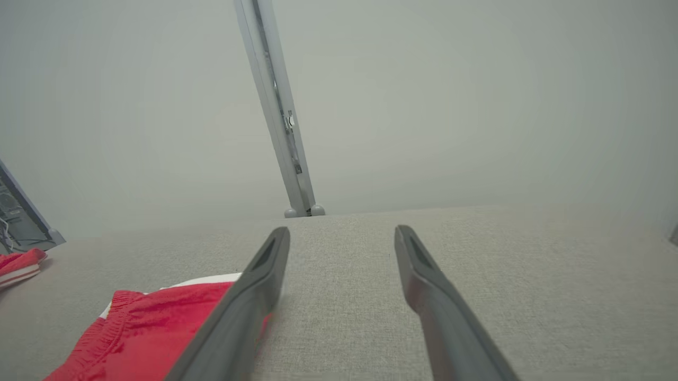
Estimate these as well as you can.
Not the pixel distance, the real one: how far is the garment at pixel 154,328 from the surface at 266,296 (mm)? 199 millimeters
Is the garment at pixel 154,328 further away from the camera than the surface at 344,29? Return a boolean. false
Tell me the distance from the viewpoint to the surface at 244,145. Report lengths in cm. 67.4 centimeters
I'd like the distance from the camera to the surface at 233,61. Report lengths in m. 0.576 meters
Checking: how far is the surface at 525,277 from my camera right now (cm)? 25.4 centimeters
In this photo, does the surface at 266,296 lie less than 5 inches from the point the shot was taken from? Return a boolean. true
